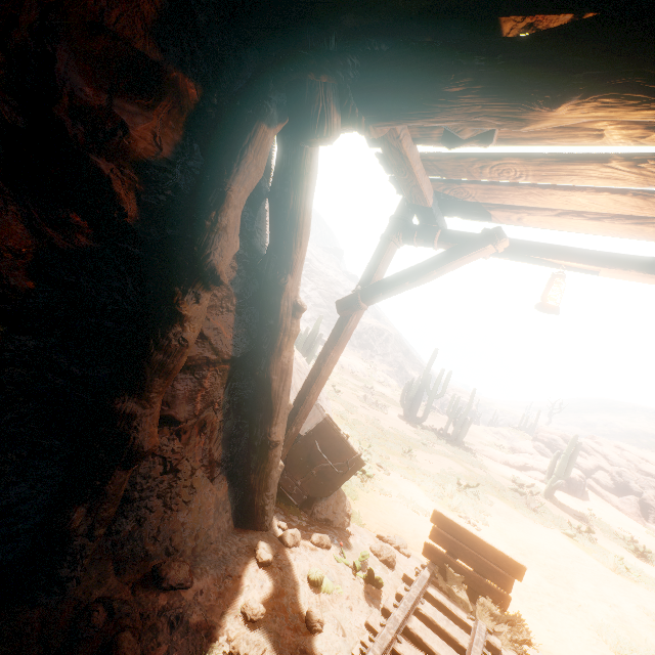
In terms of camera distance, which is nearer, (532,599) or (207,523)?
(207,523)

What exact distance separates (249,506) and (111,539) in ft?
4.67

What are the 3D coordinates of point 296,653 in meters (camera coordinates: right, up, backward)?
(-0.25, -2.61, -2.62)

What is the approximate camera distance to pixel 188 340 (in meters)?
2.30

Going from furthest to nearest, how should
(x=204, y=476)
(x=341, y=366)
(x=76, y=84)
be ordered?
1. (x=341, y=366)
2. (x=204, y=476)
3. (x=76, y=84)

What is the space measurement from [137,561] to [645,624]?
409 inches

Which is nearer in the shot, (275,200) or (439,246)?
(275,200)

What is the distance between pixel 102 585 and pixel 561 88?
4144 millimetres

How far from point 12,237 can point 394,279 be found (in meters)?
3.50

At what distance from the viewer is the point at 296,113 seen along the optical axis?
2172 mm

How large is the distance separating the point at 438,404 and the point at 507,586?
176ft

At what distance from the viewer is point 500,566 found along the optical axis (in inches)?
162

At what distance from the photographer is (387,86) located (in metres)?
2.03

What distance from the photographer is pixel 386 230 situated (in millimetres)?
4609

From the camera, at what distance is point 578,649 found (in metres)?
5.10

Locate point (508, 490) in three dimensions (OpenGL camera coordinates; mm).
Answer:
(7718, -6974, -13992)

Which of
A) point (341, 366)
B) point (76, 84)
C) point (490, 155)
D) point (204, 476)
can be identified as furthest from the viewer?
point (341, 366)

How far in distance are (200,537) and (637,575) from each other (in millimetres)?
13382

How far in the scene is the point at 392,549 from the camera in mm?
5152

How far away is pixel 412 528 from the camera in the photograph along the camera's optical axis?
270 inches

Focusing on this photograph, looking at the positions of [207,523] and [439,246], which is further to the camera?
[439,246]

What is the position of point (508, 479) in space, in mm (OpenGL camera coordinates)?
(9221, -7759, -16719)

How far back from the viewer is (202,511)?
317cm
